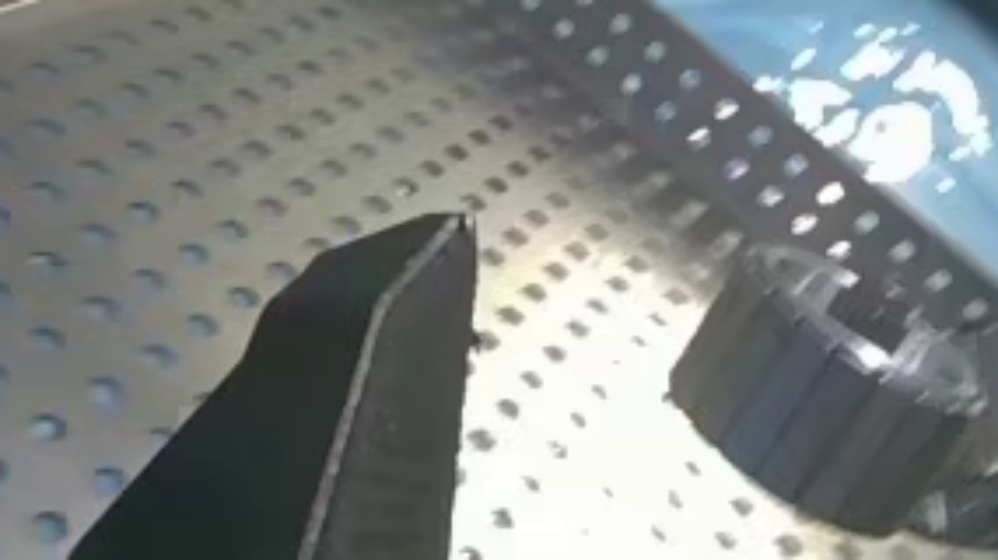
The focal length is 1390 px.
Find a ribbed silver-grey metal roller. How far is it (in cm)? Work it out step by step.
Pixel: (817, 379)
Edges: (704, 316), (946, 458)
Size in the image = √((946 − 704)² + (458 − 316)²) = 281 px
Physical size ≈ 3.3 cm
Distance from the camera = focal length × physical size / size in the image = 1390 × 3.3 / 281 = 16.3 cm
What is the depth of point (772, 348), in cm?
16.1
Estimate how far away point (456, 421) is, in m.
0.100
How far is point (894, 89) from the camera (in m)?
0.630
